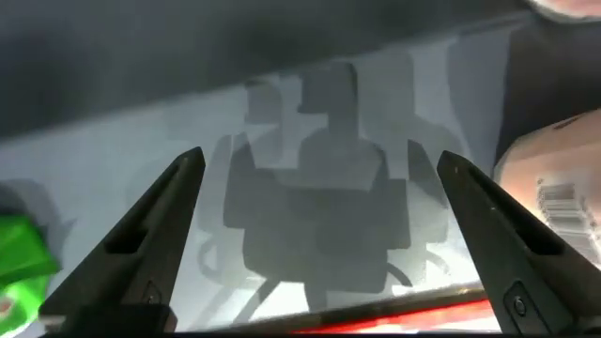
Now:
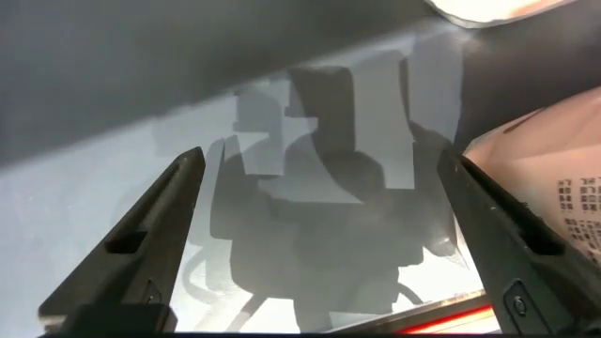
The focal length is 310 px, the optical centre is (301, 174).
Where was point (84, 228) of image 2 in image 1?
hidden
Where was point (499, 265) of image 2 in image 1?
on the gripper
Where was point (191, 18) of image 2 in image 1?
out of view
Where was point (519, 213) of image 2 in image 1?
on the gripper
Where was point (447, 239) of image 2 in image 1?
hidden
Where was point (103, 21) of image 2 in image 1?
out of view
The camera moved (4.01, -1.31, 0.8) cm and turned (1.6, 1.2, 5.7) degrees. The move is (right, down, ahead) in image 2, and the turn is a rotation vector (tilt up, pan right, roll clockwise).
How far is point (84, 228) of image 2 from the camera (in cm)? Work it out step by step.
In image 1: hidden, so can't triangulate
Depth by eye ~ 16.7 cm
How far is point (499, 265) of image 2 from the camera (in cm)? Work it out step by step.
In image 1: it moves with the camera, so can't triangulate
Depth by eye ~ 9.0 cm
